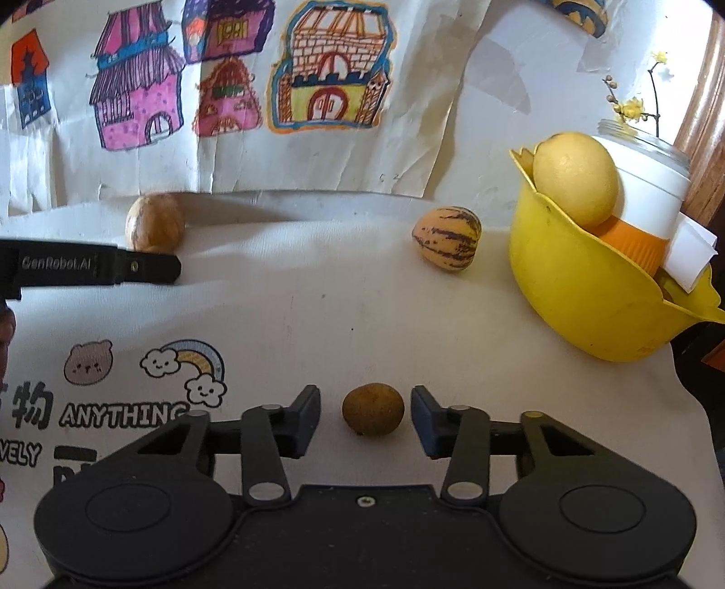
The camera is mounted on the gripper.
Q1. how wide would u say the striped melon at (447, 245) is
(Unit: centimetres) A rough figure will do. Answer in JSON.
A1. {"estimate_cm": 5}

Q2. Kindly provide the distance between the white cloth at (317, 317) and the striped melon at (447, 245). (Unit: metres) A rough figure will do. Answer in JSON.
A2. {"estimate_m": 0.10}

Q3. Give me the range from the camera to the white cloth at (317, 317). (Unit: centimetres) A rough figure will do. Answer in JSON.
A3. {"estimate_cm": 21}

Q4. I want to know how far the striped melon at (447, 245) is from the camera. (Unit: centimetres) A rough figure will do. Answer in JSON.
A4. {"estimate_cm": 23}

